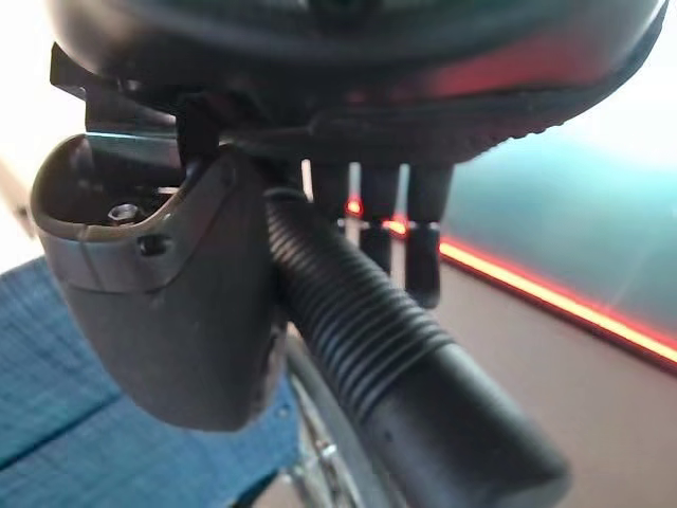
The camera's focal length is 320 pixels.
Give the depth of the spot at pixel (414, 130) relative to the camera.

2.5 in

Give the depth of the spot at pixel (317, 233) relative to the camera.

3.3 in

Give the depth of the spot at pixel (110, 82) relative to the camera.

2.1 in

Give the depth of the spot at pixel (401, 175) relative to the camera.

4.4 in

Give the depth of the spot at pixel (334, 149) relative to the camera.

2.9 in

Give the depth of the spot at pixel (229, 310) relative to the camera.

2.6 in

